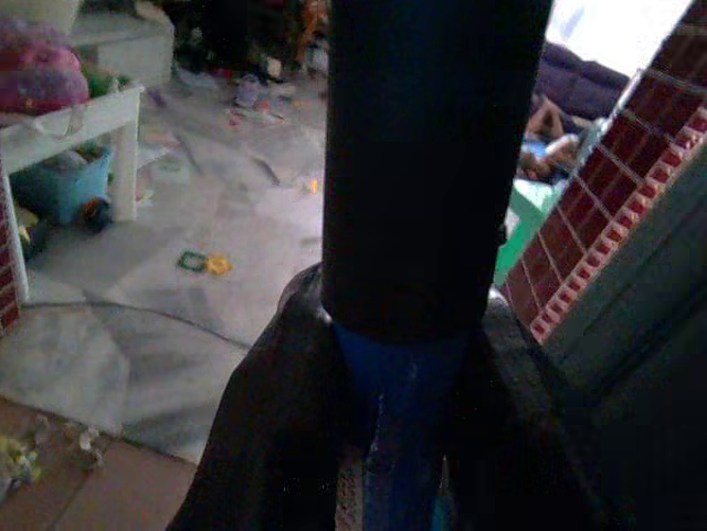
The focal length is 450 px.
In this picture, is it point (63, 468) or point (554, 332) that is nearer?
point (554, 332)

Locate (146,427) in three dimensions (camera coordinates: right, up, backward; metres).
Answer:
(-0.412, -0.331, -0.892)

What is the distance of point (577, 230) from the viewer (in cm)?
61.1

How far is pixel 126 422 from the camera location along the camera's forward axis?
2.920ft

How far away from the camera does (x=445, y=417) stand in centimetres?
7.2

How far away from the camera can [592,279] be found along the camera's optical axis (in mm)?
547

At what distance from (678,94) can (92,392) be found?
1084 mm

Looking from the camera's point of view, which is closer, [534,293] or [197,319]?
[534,293]

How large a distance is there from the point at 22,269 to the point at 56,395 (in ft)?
0.965

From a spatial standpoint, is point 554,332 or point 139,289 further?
point 139,289

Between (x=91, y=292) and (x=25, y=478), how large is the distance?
1.473 ft

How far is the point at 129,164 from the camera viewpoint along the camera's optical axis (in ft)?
4.133

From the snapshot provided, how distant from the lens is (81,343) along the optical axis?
98.6 cm

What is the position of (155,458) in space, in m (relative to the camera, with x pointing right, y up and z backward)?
(-0.378, -0.376, -0.855)

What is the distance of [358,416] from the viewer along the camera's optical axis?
0.220 ft

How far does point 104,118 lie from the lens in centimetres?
106.4

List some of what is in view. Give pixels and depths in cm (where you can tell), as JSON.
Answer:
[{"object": "broom handle", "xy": [431, 145]}, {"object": "small toy", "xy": [200, 262], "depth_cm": 131.3}]

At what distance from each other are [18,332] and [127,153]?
0.534 metres
